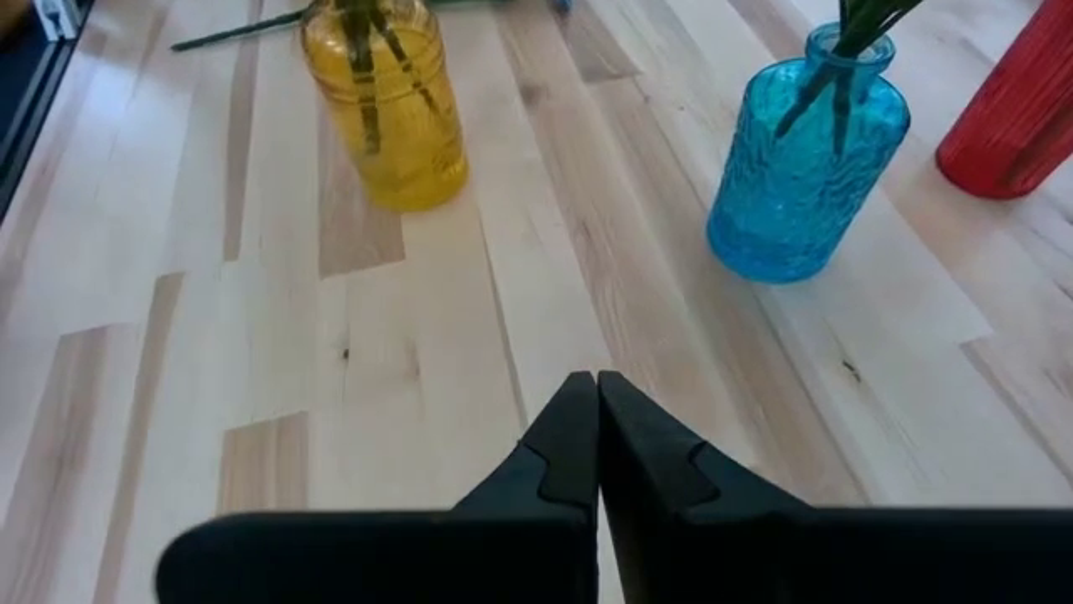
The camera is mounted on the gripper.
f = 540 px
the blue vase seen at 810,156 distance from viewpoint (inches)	8.3
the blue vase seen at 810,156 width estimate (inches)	2.4
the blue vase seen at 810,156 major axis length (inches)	4.1
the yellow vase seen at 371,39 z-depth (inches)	9.5
